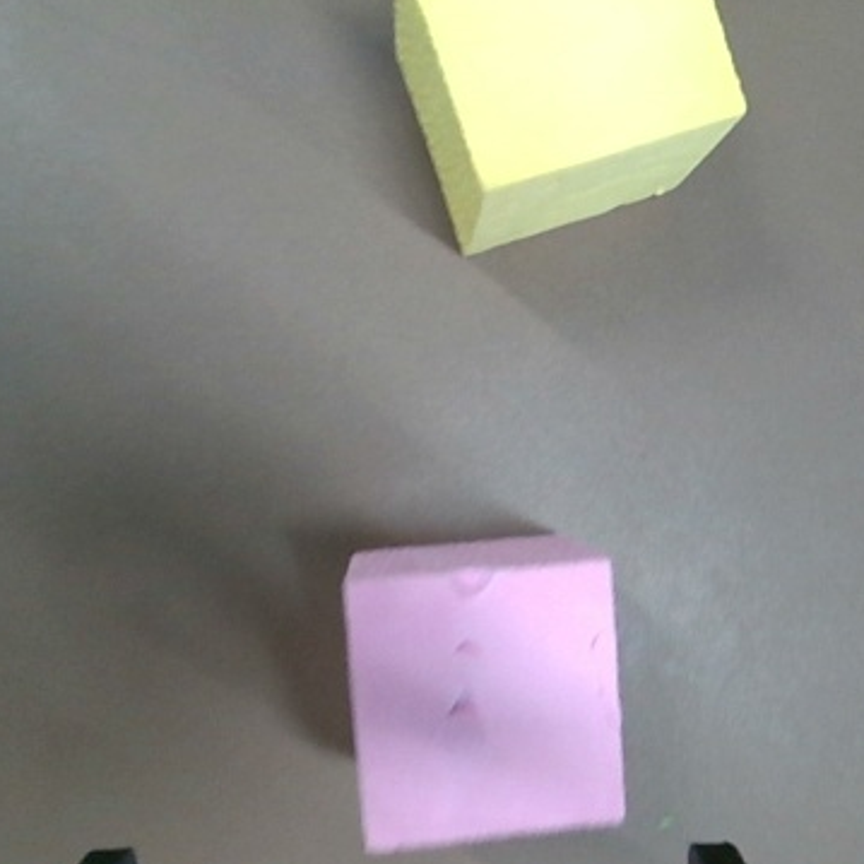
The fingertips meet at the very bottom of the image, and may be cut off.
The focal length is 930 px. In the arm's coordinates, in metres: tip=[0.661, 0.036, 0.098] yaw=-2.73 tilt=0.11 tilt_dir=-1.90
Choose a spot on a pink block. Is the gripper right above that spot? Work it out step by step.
Pink block: pixel (484, 694)
Spot straight below the gripper: (412, 774)
Offset right in the picture ≈ 0.017 m
Offset up in the picture ≈ 0.018 m
Picture right, in the arm's axes = (cos(yaw), sin(yaw)) = (cos(-2.73), sin(-2.73)) = (-0.916, -0.400)
Picture up, in the arm's axes = (-sin(yaw), cos(yaw)) = (0.400, -0.916)
Move = offset right * picture right + offset up * picture up = 0.017 * (-0.916, -0.400) + 0.018 * (0.400, -0.916) = (-0.008, -0.023) m
New position = tip + move = (0.661, 0.036) + (-0.008, -0.023) = (0.653, 0.013) m
Distance to move = sqrt((-0.008)^2 + (-0.023)^2) = 0.024 m
Lined up (within 0.02 m)? 0.024 >= 0.02, so no
